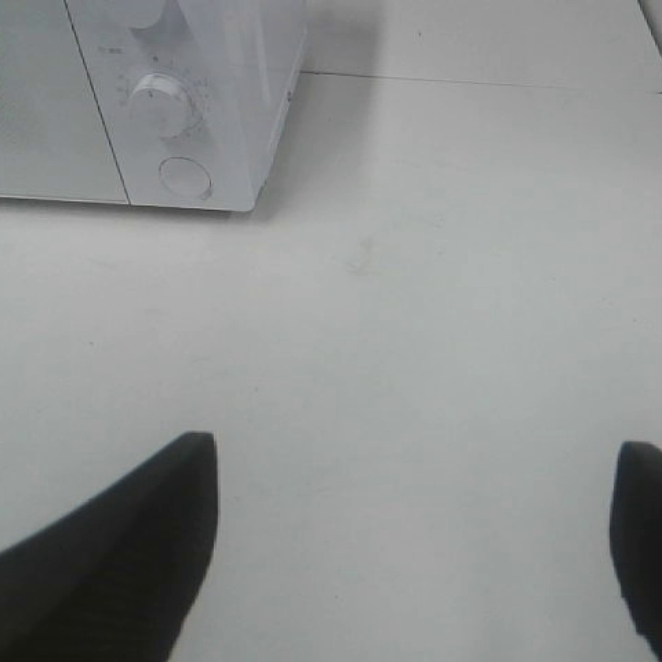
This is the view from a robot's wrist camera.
lateral correction for the microwave at <124, 102> (centimetres; use signs: + is right) = -19.0
gripper-frame vertical shift to the microwave at <124, 102> (centimetres; positive means up) = +3.4
